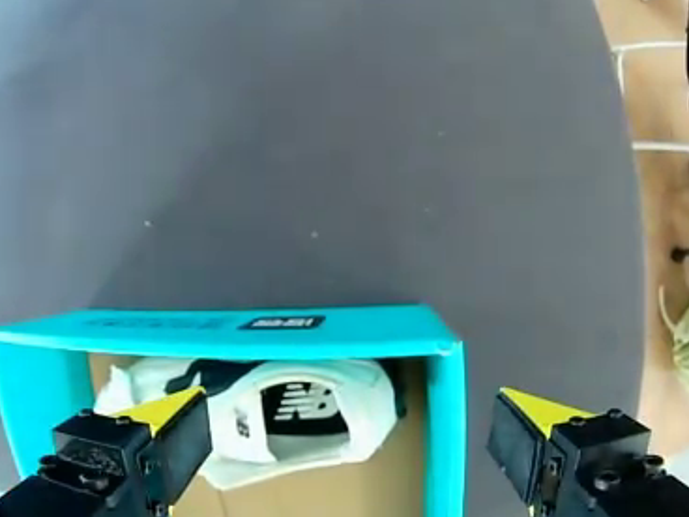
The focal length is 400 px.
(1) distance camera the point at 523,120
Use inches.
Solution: Roughly 12.8 in
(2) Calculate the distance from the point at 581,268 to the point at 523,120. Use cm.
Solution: Roughly 14.9 cm
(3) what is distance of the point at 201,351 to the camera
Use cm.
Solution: Roughly 21.1 cm
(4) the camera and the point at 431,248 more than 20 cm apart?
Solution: Yes
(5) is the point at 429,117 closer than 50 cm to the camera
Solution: Yes
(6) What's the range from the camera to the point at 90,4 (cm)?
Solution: Roughly 37.0 cm
